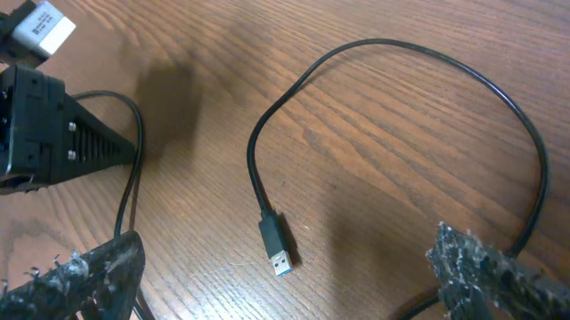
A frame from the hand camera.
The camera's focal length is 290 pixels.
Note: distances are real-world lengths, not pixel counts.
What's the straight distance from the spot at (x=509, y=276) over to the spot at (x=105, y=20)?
473 mm
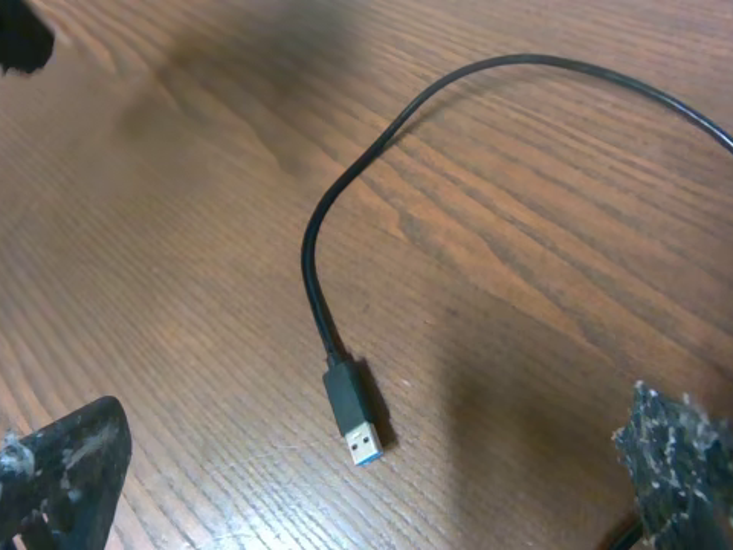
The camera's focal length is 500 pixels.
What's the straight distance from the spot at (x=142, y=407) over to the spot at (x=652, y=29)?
307 mm
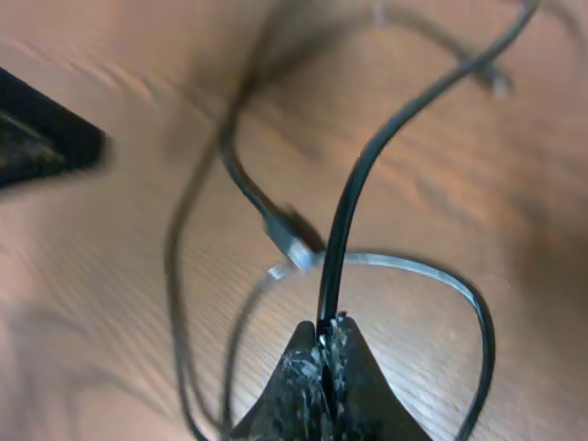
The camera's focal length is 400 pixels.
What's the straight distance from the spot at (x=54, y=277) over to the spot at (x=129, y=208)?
91 mm
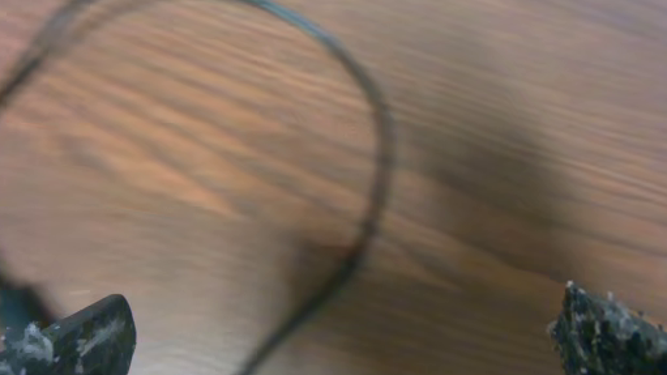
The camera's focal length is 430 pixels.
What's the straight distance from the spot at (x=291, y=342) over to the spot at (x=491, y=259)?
99 mm
